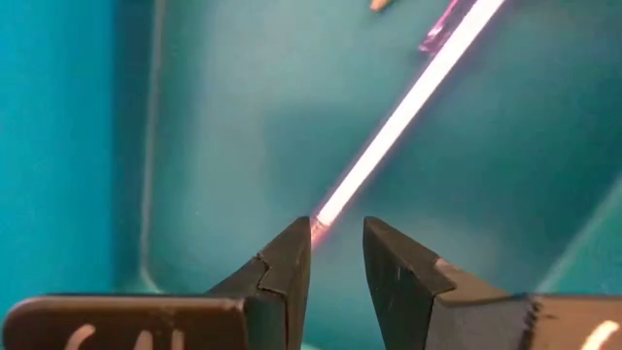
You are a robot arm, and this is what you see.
Prompt: What is the vertical displacement of the thin stick seen at (x=398, y=116) from the gripper axis in the gripper's frame in centimetres? Use a full sentence.
Response: In the end effector frame, the vertical misalignment between the approach axis and the thin stick seen at (x=398, y=116) is 3.8 centimeters up.

Prompt: Is the thin stick seen at (x=398, y=116) beyond where the jaws end up after a 3 centimeters advance along their pointing direction? Write 1 for yes and 0 for no.
Response: 0

Prompt: For the next grasp on the thin stick seen at (x=398, y=116), shift left or shift right? Use a full sentence.
Response: Relative to the end effector, the thin stick seen at (x=398, y=116) falls on the right.

